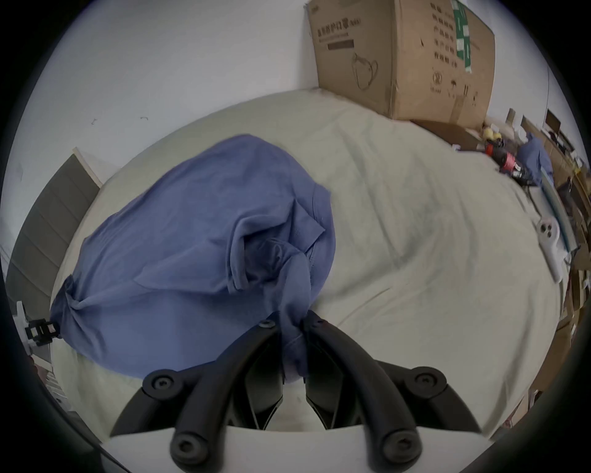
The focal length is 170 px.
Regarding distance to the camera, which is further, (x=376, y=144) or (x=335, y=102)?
(x=335, y=102)

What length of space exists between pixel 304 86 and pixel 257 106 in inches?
14.87

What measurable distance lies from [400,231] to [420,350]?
11.5 centimetres

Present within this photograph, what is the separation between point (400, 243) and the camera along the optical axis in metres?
0.151

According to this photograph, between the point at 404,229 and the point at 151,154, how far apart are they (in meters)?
0.850

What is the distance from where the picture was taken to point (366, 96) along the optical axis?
1.275 ft

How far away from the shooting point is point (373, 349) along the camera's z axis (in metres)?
0.106

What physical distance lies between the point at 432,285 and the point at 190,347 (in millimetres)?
223

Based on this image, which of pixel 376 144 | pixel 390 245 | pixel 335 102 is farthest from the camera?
pixel 335 102

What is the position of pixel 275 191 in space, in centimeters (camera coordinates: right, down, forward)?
(-2.3, -5.2, 19.5)

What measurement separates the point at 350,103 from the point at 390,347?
0.613m

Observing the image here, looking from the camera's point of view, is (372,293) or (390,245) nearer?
(372,293)

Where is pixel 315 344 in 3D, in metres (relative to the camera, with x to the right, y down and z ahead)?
(0.009, 0.050, 0.072)

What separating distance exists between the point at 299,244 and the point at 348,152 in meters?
0.182

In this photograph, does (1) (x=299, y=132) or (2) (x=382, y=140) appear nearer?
(2) (x=382, y=140)

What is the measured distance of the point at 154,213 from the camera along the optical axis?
8.34 inches

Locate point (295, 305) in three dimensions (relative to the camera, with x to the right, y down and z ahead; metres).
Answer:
(0.000, 0.043, 0.104)

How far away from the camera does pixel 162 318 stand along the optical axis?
0.436 feet

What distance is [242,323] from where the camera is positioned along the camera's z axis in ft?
0.419

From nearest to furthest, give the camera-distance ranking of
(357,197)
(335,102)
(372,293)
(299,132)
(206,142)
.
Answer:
1. (372,293)
2. (357,197)
3. (299,132)
4. (206,142)
5. (335,102)

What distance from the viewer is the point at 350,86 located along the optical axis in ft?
1.439

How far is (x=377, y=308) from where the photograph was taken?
12.3cm

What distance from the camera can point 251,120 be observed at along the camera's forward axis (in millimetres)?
412
